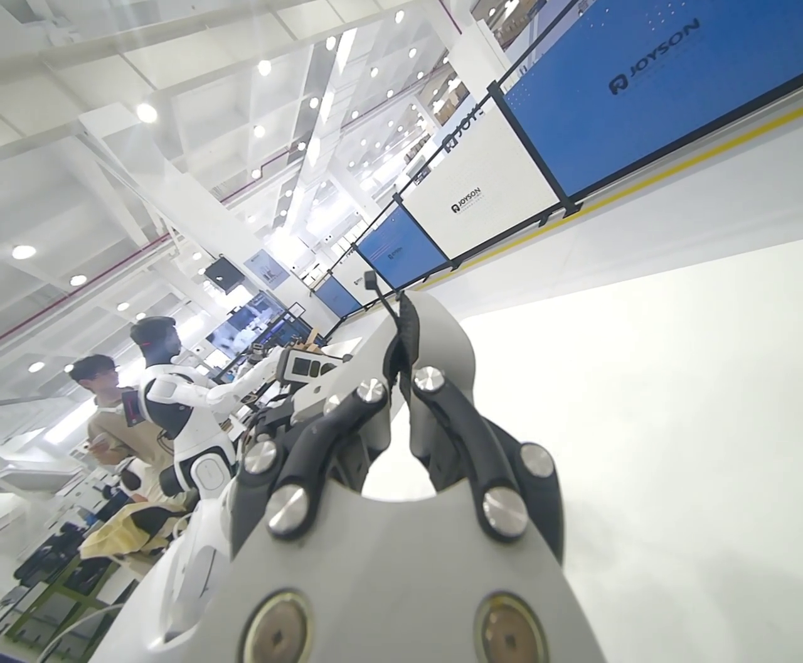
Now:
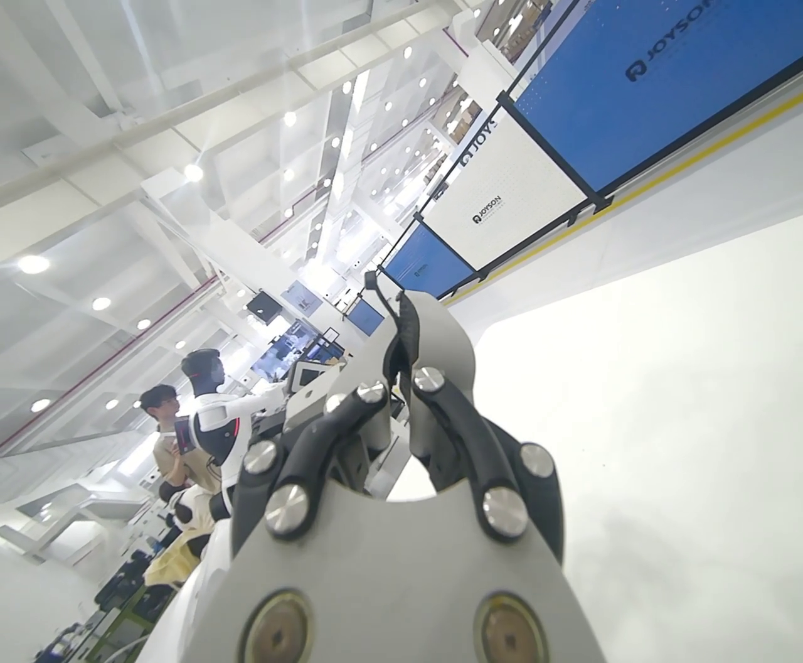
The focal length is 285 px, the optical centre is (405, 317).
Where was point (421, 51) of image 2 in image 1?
[413, 18]
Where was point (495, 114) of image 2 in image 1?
[484, 104]
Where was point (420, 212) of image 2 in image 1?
[400, 194]
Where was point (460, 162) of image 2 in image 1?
[445, 147]
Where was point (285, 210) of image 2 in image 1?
[252, 170]
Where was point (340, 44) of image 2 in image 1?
out of view
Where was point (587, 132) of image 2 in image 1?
[567, 136]
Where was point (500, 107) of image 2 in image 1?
[490, 97]
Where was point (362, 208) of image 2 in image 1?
[337, 180]
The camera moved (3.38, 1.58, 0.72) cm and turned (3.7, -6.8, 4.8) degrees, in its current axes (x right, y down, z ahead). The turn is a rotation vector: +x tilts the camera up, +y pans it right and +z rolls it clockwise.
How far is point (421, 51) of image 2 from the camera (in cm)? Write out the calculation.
In image 1: (413, 18)
Lens distortion: small
Without the rotation = (413, 18) rotated by (-3.7, 6.8, -4.8) degrees = (423, 52)
Shift in x = 423 - 421 = 2 px, too small to triangulate
Depth ≈ 733.0 cm
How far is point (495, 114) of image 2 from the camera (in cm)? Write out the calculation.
In image 1: (484, 104)
Lens distortion: small
Without the rotation = (484, 104) rotated by (-3.7, 6.8, -4.8) degrees = (500, 117)
Shift in x = 500 - 495 = 5 px, too small to triangulate
Depth ≈ 210.8 cm
